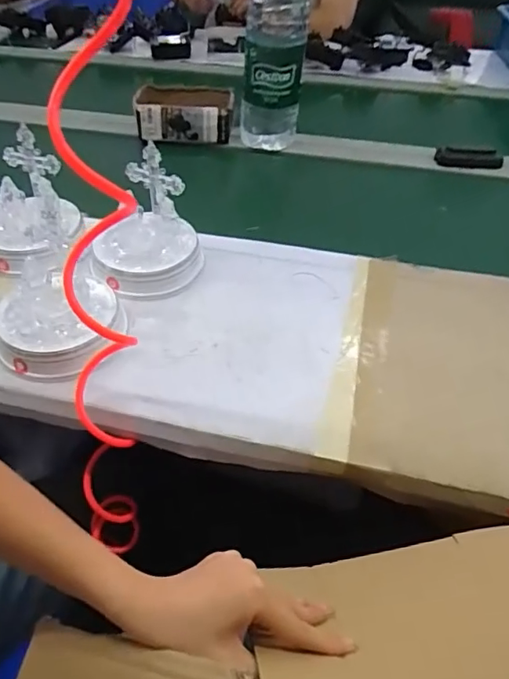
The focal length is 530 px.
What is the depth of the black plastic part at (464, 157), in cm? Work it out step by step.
Endpoints: (433, 156), (503, 160)
Real size ≈ 12.1 cm
Size in pixels = sqrt((503 - 433)^2 + (160 - 156)^2) = 70 px
Distance from the camera = focal length * real size / size in pixels = 530 * 12.1 / 70 = 91.6 cm
